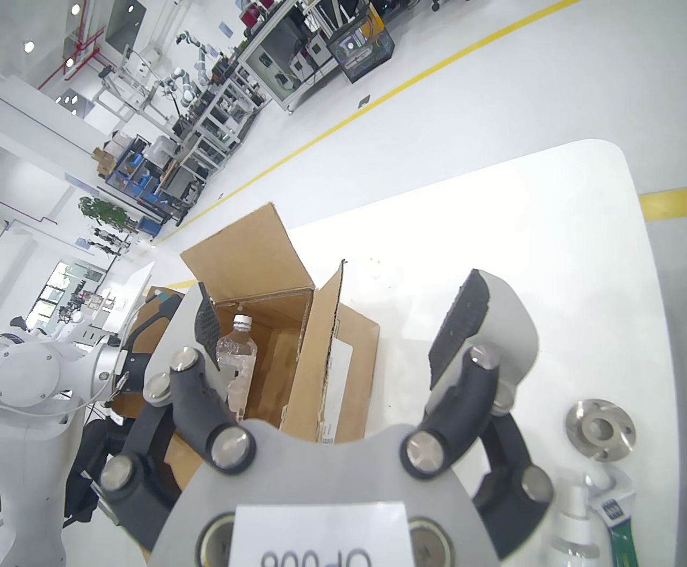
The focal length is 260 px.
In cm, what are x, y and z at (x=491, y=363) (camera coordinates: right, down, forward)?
(4.7, 2.6, 7.3)

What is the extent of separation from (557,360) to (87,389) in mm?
561

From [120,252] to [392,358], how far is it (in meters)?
7.742

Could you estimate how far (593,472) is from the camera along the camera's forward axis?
205 mm

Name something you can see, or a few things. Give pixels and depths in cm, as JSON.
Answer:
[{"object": "flange", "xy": [582, 430], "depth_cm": 21.7}]

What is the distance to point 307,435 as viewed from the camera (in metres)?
0.199

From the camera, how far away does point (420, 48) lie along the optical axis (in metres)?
2.008

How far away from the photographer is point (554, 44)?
1.167 metres

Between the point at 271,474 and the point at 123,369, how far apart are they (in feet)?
1.312

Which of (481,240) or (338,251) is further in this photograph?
(338,251)

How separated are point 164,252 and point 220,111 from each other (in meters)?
2.815

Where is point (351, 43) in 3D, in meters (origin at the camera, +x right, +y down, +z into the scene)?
(0.188, -2.200, 2.309)

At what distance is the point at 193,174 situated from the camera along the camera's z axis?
506.1cm

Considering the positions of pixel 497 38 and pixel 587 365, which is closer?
pixel 587 365

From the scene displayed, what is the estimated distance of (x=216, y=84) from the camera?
4575 mm

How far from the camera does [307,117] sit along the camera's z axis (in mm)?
2976

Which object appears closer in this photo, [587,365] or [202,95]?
[587,365]

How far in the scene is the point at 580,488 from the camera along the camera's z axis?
8.13 inches
